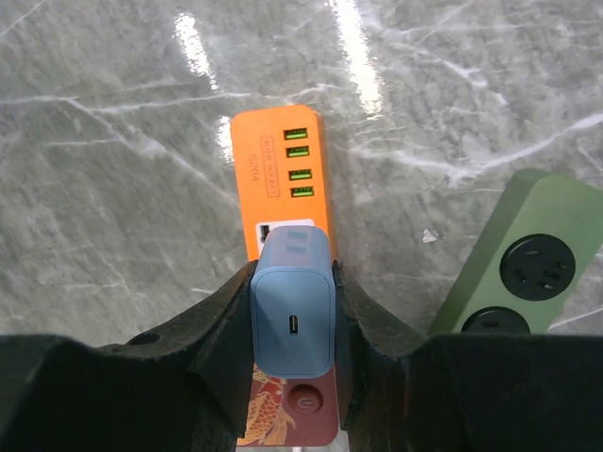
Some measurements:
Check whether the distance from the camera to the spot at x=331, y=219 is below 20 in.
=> Yes.
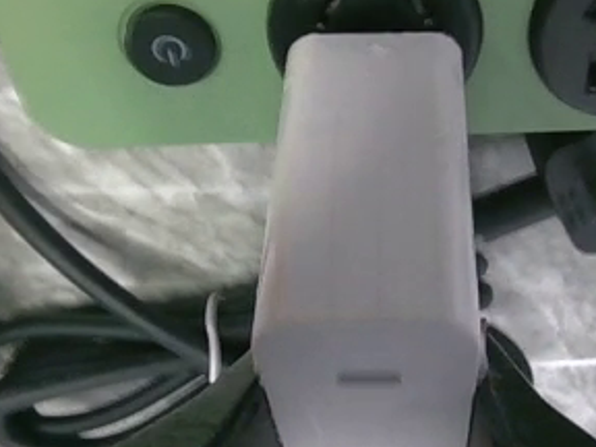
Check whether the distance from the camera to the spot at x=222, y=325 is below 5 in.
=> No.
